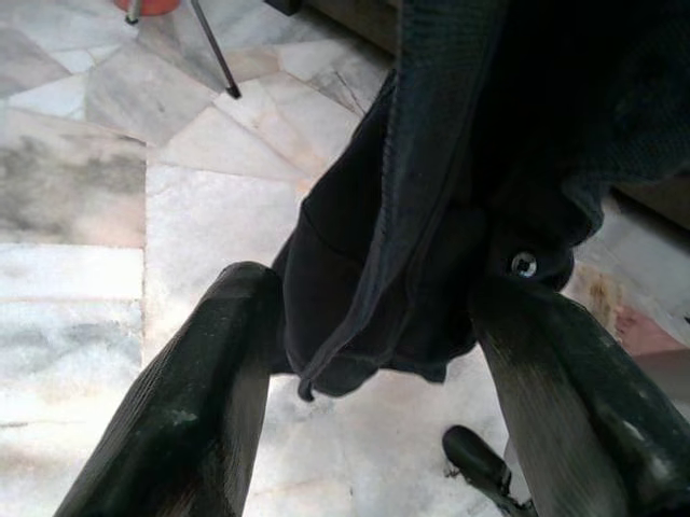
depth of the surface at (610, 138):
4 inches
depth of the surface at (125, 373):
28 inches
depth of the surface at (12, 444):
25 inches
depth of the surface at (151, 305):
31 inches
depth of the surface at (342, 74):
46 inches
